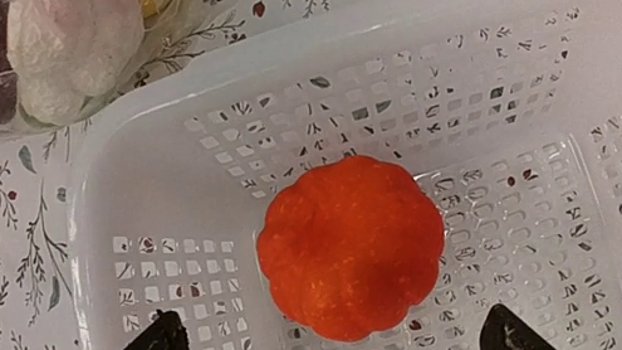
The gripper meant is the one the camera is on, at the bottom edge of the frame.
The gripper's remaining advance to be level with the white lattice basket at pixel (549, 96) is 11.3 centimetres.
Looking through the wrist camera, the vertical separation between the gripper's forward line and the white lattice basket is 1.4 centimetres up.
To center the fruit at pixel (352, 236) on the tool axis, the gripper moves 0.8 centimetres right and 2.3 centimetres down.
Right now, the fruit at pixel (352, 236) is 6.6 centimetres from the gripper tips.
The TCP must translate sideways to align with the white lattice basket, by 10.7 centimetres right.
